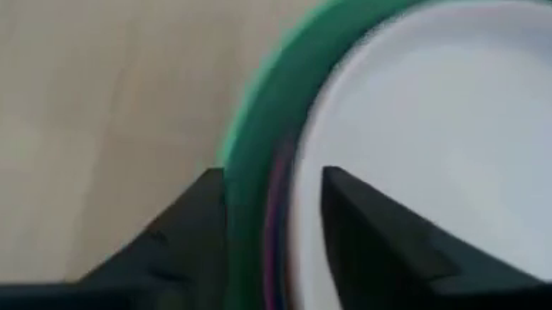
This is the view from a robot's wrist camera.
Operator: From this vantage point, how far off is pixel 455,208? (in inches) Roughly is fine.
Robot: 6 inches, roughly.
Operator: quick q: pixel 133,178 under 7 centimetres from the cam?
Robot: no
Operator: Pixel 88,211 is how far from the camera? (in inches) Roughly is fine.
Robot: It's about 6 inches away.
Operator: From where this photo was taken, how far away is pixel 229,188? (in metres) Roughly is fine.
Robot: 0.12 metres, roughly.
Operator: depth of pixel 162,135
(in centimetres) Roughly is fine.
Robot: It's 17 centimetres away.
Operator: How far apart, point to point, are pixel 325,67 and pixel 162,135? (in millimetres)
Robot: My estimate is 69 millimetres.
